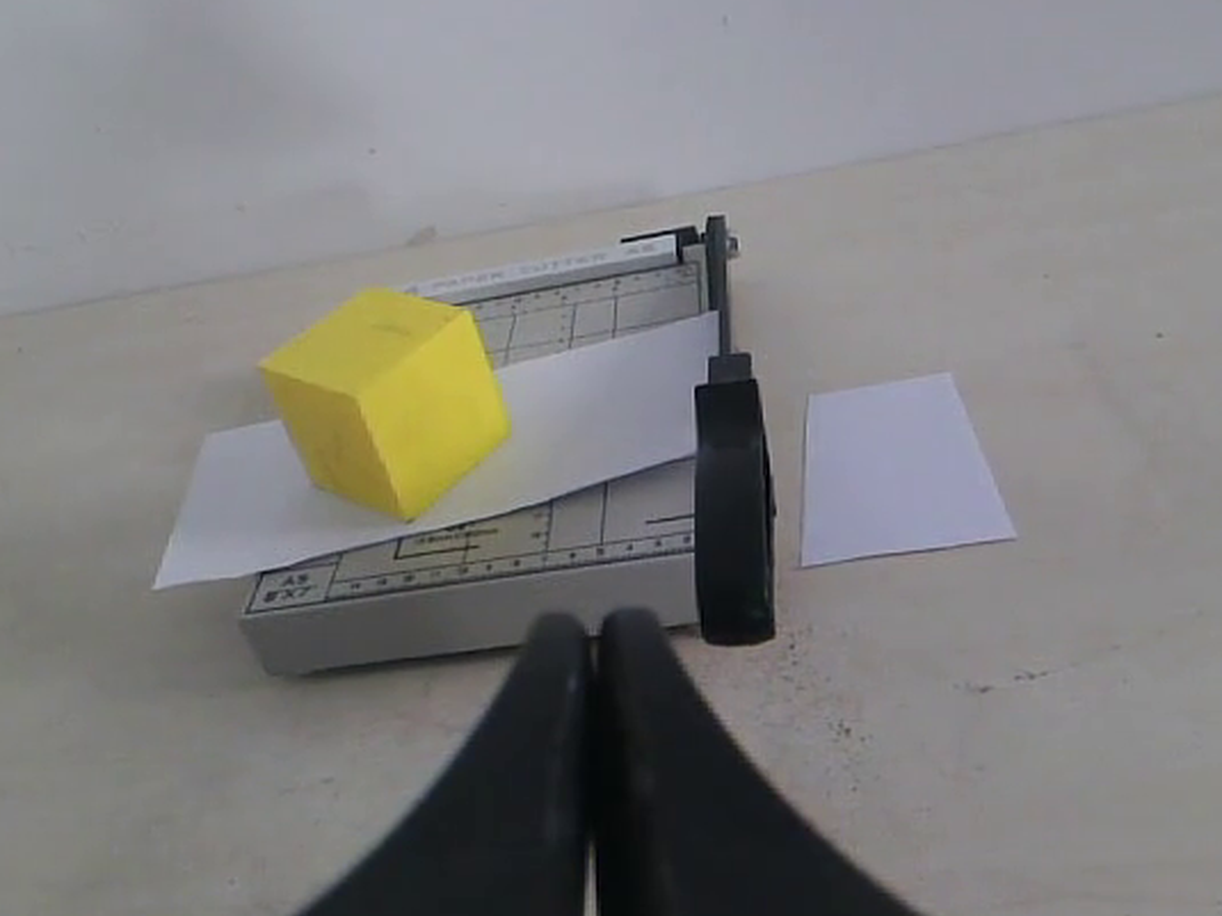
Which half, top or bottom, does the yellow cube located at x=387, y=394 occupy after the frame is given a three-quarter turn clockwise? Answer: bottom
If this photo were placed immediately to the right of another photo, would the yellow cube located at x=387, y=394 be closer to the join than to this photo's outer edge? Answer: yes
